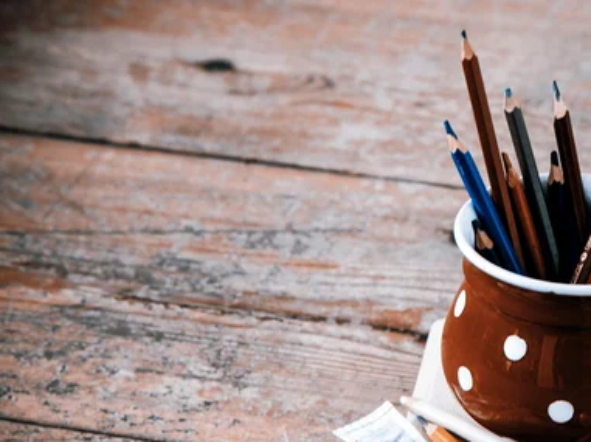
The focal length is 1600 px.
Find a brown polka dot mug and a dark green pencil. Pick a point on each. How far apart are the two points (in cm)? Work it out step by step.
Brown polka dot mug: at (588, 340), depth: about 65.6 cm
Dark green pencil: at (532, 183), depth: about 68.2 cm
Gap in the image plane: about 7.0 cm
Depth gap = 68.2 - 65.6 = 2.6 cm
Total distance = sqrt(gap in the image plane^2 + depth gap^2) = sqrt(7.0^2 + 2.6^2) = 7.5 cm
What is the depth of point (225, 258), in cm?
93.6
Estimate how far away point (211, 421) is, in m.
0.786
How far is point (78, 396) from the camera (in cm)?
80.6
